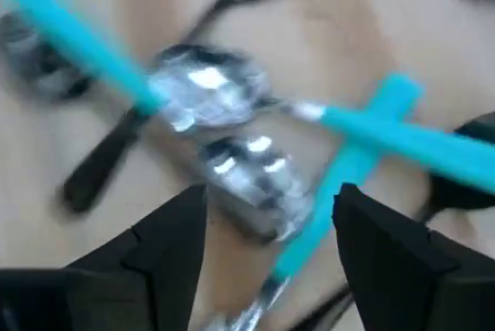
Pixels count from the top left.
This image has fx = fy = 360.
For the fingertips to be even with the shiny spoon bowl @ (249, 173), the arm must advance 5 centimeters.
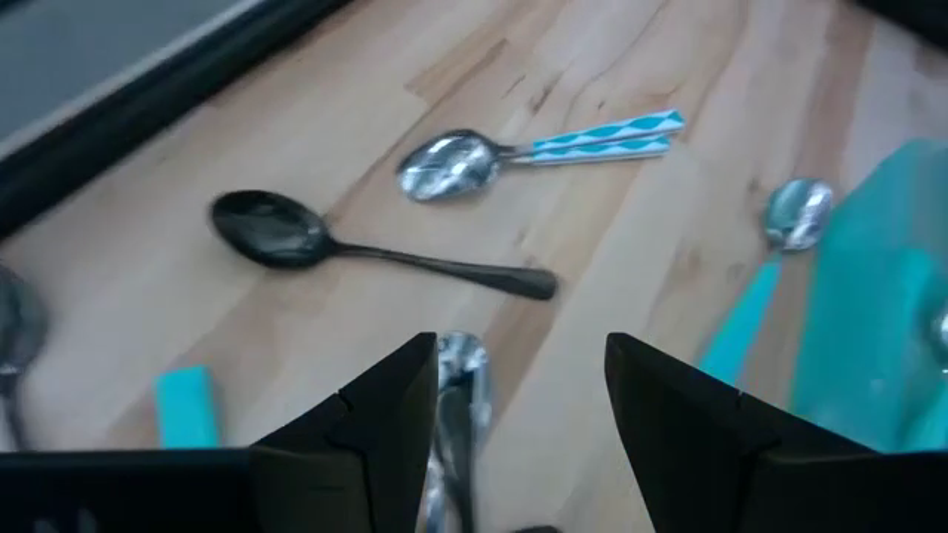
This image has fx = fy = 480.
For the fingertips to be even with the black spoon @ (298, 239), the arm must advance 12 centimeters.
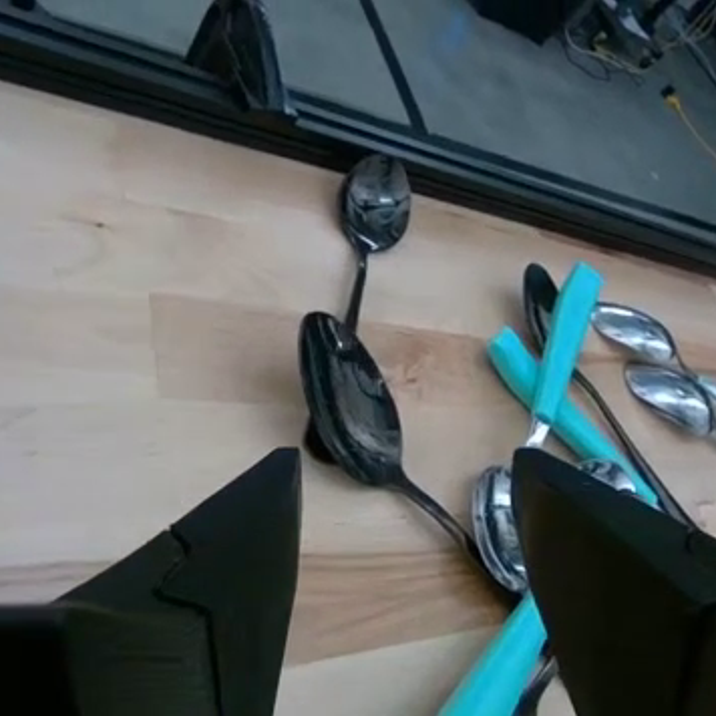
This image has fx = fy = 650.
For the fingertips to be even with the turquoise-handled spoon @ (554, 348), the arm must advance 20 centimeters.
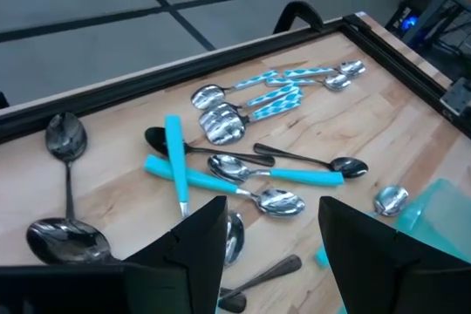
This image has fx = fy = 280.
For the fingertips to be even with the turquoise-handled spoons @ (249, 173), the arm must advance 24 centimeters.
